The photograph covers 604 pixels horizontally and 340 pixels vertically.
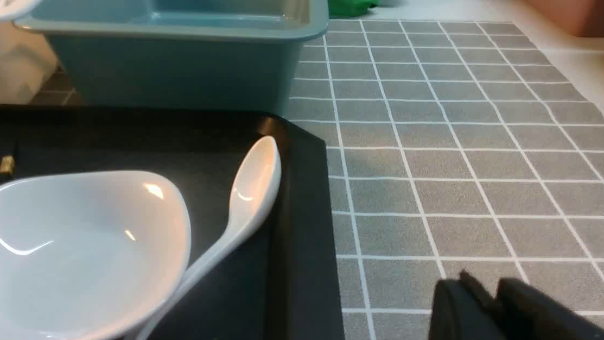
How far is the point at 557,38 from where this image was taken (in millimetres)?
631

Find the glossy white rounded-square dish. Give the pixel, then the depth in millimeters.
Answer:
(67, 258), 289 millimeters

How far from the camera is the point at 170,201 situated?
11.74 inches

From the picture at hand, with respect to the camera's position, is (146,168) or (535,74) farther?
(535,74)

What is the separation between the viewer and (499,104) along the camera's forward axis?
1.601ft

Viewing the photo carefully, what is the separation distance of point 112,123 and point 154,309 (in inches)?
9.01

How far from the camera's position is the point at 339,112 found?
0.46 metres

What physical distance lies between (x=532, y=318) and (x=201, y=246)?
9.74 inches

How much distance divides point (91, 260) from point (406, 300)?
0.616ft

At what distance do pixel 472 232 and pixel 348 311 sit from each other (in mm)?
113

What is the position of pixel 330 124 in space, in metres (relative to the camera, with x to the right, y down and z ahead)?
(0.026, -0.041, 0.443)

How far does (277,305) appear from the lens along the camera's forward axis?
0.26 metres

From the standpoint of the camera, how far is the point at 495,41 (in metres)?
0.61

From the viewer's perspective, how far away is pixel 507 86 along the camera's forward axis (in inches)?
20.45

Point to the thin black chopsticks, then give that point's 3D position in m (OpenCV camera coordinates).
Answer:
(7, 165), at (-0.216, -0.003, 0.363)

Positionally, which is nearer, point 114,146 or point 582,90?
point 114,146

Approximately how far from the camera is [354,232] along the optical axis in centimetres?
33.6

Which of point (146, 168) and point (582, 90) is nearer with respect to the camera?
point (146, 168)

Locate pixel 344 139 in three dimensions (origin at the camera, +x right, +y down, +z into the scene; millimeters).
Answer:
(37, -26, 425)
